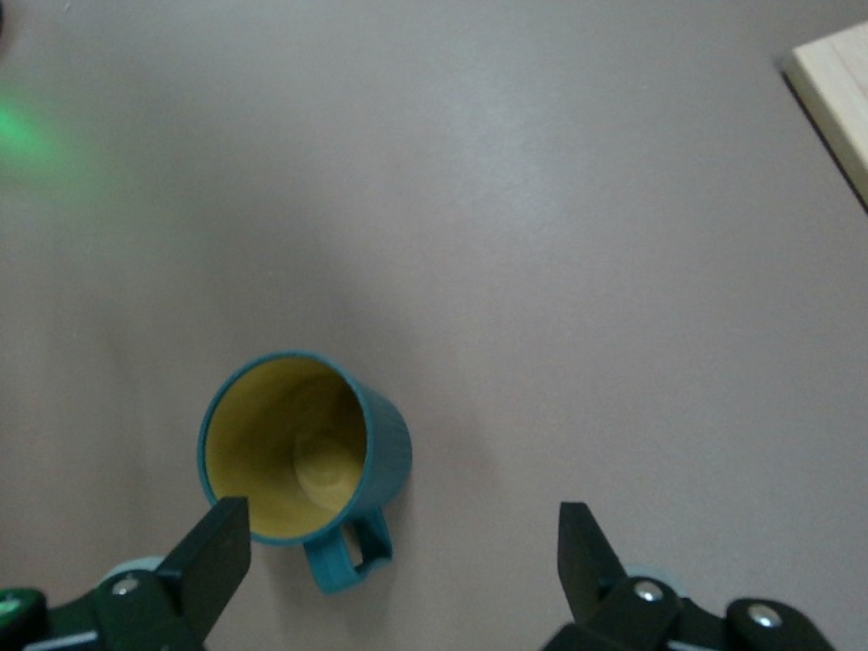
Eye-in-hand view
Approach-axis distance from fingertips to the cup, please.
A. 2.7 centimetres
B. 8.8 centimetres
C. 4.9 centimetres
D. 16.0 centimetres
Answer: D.
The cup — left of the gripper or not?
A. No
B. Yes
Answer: B.
